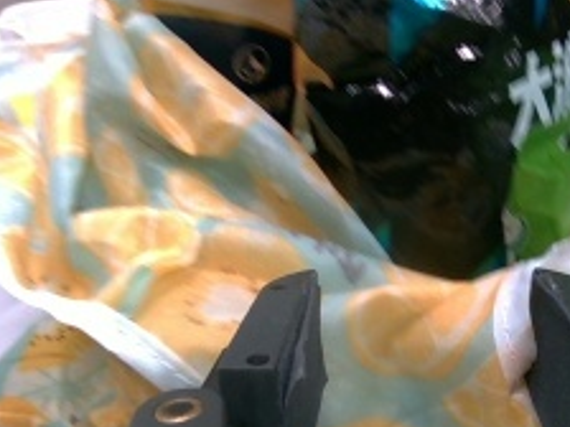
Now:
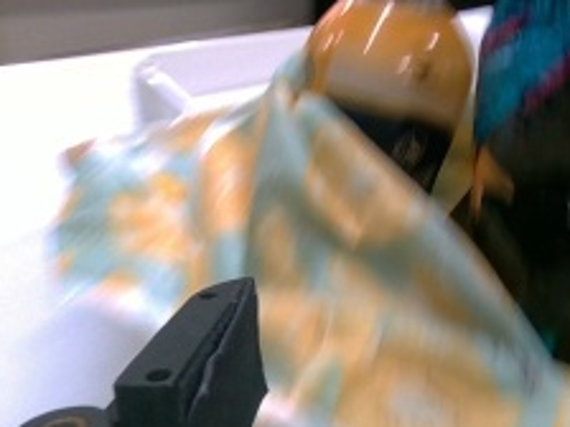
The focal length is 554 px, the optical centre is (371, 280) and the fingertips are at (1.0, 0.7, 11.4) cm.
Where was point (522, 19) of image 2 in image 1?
out of view
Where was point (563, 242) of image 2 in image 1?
[385, 135]
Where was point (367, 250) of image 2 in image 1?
[204, 162]
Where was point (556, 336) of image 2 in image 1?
[388, 233]
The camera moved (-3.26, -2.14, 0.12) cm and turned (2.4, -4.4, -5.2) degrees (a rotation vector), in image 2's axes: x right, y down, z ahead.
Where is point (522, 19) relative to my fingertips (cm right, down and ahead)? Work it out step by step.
Match in image 1: out of view, so can't triangulate
Depth by eye ~ 13.2 cm
Right of the camera = (x - centre x) * depth / focal length = (522 - 371) * 13.2 / 554 = 3.6 cm
Down from the camera = (y - centre y) * depth / focal length = (19 - 280) * 13.2 / 554 = -6.2 cm
Offset = (right, down, depth) - fingertips = (3.6, -6.2, 13.2) - (1.0, 0.7, 11.4) = (2.6, -6.9, 1.8) cm
If I closed now, would that point be between the fingertips? no
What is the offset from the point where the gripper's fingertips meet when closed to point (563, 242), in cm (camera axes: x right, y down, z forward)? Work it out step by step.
Match in image 1: (385, 135)
Lens distortion: small
With the camera's turn undone = (385, 135) rotated by (-2.4, 4.4, 5.2) degrees = (439, 163)
Shift in x = 439 - 563 = -124 px
Pixels from centre = 439 - 371 = 68 px
Depth = (focal length * move right - pixels from centre * move ahead) / shift = (554 * (-3.26) - 68 * 0.12) / (-124) = (-1806.04 - 8.16) / (-124) = -1814.2 / (-124) = 14.6 cm
Right of the camera = (x - centre x) * depth / focal length = (563 - 371) * 14.6 / 554 = 5.1 cm
Down from the camera = (y - centre y) * depth / focal length = (242 - 280) * 14.6 / 554 = -1.0 cm
Offset = (right, down, depth) - fingertips = (5.1, -1.0, 14.6) - (1.0, 0.7, 11.4) = (4.1, -1.7, 3.2) cm
If I closed now, would that point be between the fingertips? no
